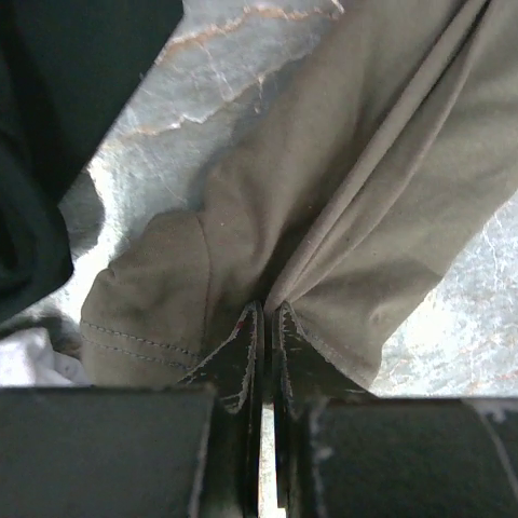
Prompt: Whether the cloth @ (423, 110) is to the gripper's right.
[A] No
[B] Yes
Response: B

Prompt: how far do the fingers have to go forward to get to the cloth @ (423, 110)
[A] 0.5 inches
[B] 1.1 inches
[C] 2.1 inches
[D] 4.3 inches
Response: C

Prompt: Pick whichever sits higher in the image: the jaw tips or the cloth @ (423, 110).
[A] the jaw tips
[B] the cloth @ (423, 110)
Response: B

